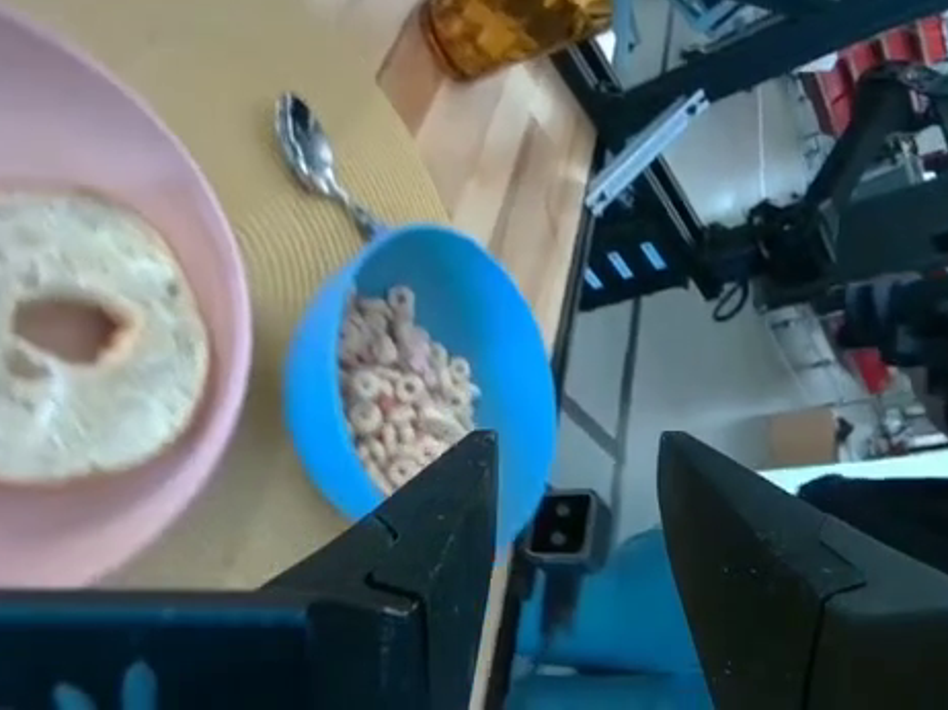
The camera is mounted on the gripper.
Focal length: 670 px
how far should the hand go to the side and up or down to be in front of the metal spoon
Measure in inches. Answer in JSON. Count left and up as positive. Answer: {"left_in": 5.0, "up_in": 1.6}
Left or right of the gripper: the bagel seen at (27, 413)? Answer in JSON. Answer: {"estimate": "left"}
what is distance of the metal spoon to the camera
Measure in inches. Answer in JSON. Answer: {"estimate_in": 13.5}
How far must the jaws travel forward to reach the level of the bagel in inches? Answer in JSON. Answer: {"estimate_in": 3.5}
